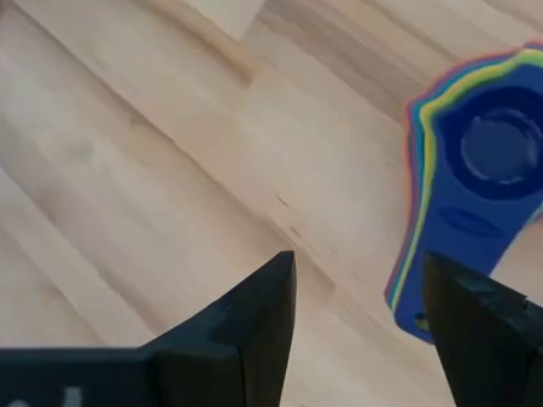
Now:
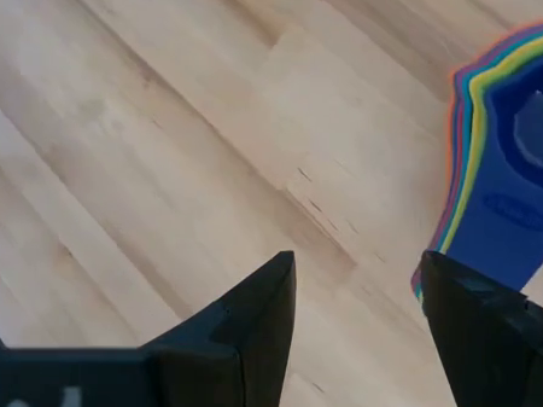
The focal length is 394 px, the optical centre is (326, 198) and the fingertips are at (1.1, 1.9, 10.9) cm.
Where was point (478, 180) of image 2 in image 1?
[434, 196]
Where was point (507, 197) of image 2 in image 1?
[459, 209]
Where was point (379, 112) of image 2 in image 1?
[348, 142]
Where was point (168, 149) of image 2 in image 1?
[154, 186]
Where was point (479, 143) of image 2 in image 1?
[432, 163]
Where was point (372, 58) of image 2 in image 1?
[338, 93]
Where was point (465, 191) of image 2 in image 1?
[422, 207]
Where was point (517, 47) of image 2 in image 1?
[457, 80]
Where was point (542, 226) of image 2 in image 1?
[491, 233]
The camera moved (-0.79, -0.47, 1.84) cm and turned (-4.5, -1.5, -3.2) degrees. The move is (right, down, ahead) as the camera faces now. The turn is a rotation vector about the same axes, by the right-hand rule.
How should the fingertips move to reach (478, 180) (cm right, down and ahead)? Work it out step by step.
In image 1: (434, 196)
Lens distortion: small
Corrected for the turn = (434, 196) rotated by (4.5, 1.5, 3.2) degrees = (446, 171)
Disparity in x = 446 - 478 = -32 px
Pixels from centre = 446 - 326 = 120 px
Depth = (focal length * move right - pixels from centre * move ahead) / disparity = (394 * (-0.79) - 120 * 1.84) / (-32) = (-311.26 - 220.8) / (-32) = -532.06 / (-32) = 16.6 cm
Right of the camera = (x - centre x) * depth / focal length = (478 - 326) * 16.6 / 394 = 6.4 cm
Down from the camera = (y - centre y) * depth / focal length = (180 - 198) * 16.6 / 394 = -0.8 cm
Offset = (right, down, depth) - fingertips = (6.4, -0.8, 16.6) - (1.1, 1.9, 10.9) = (5.3, -2.7, 5.7) cm
Between the fingers? no
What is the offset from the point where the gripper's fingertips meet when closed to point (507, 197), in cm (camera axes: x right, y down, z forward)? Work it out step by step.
In image 1: (459, 209)
Lens distortion: small
Corrected for the turn = (459, 209) rotated by (4.5, 1.5, 3.2) degrees = (471, 186)
Disparity in x = 471 - 507 = -36 px
Pixels from centre = 471 - 326 = 145 px
Depth = (focal length * move right - pixels from centre * move ahead) / disparity = (394 * (-0.79) - 145 * 1.84) / (-36) = (-311.26 - 266.8) / (-36) = -578.06 / (-36) = 16.1 cm
Right of the camera = (x - centre x) * depth / focal length = (507 - 326) * 16.1 / 394 = 7.4 cm
Down from the camera = (y - centre y) * depth / focal length = (197 - 198) * 16.1 / 394 = 0.0 cm
Offset = (right, down, depth) - fingertips = (7.4, 0.0, 16.1) - (1.1, 1.9, 10.9) = (6.3, -1.9, 5.2) cm
Between the fingers? no
